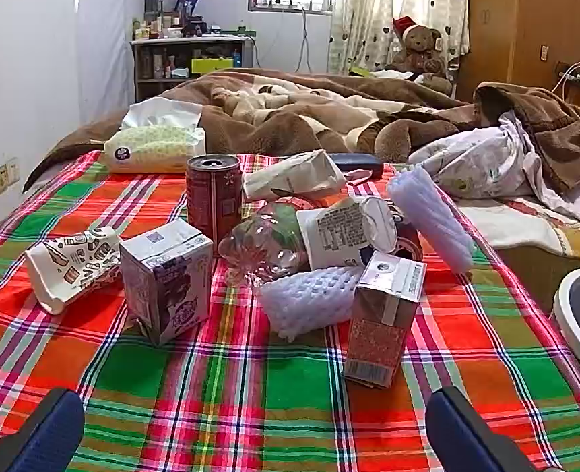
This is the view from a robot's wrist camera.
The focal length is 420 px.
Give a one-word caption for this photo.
Clutter
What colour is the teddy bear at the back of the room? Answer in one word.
Brown
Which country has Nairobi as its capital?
Kenya
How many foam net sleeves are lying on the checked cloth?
Two sleeves
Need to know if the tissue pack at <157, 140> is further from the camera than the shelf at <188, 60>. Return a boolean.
false
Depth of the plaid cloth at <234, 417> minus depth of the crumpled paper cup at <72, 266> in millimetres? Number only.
-87
